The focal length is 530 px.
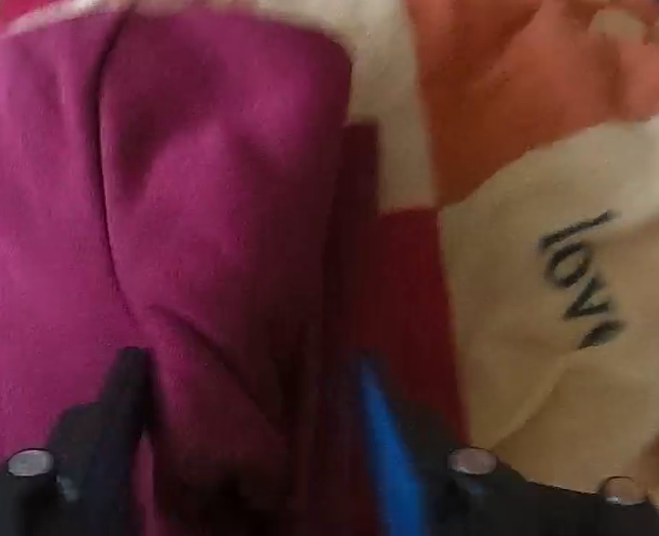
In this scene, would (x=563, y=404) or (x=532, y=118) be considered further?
(x=532, y=118)

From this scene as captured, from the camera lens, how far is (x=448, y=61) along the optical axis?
0.709 ft

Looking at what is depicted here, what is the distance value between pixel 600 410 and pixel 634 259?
0.054 metres

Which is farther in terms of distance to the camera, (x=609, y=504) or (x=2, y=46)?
(x=2, y=46)

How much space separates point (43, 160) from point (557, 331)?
18.2cm

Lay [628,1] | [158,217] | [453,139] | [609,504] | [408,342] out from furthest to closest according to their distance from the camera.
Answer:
[628,1] > [453,139] > [408,342] > [158,217] > [609,504]

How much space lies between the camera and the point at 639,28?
0.855ft

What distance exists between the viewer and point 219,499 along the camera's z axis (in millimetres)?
113

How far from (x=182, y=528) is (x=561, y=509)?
0.258ft

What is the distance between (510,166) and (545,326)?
63mm

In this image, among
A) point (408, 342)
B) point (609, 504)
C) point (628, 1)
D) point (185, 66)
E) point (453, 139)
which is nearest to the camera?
point (609, 504)

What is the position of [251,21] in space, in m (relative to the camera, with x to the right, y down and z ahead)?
(-0.025, -0.086, 0.168)

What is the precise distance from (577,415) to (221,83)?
0.504ft

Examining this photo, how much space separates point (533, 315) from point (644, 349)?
0.136ft

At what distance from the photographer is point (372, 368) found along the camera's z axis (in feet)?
0.364

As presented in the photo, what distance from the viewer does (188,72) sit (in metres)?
0.161

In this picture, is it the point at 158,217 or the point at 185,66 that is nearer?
the point at 158,217

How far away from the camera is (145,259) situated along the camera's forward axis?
5.24 inches

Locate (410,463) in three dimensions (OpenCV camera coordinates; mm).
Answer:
(14, 32, 83)

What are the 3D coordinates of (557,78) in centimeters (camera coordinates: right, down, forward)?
(9.7, -7.5, 19.4)

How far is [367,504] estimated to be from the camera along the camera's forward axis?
151 millimetres

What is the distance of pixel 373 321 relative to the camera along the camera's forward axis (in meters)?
0.185

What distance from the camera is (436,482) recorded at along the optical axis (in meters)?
0.078
